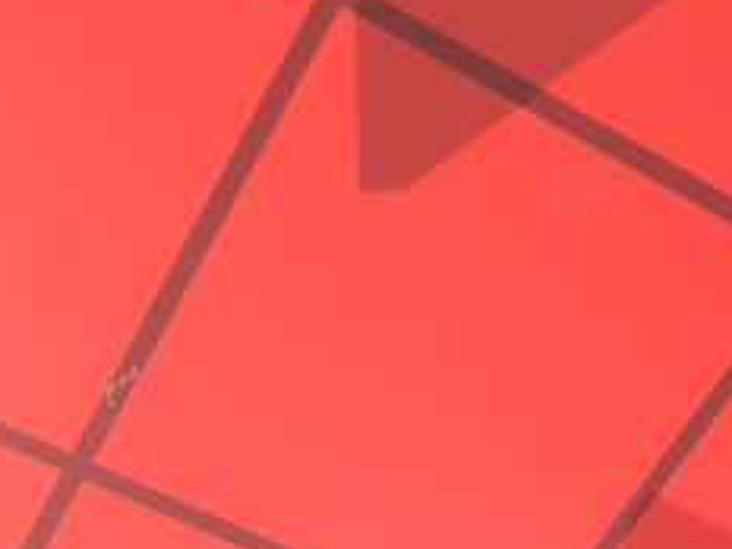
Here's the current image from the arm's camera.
Let me know the depth of the spot at (720, 377). [millimeters] Roughly is fine. Just the number. 138
how far away is the spot at (399, 323) from the camera in this shot
[millimeters] Roughly is fine. Just the number. 133
Give me the depth of the spot at (320, 465). [millimeters] Roughly is fine. Just the number. 139
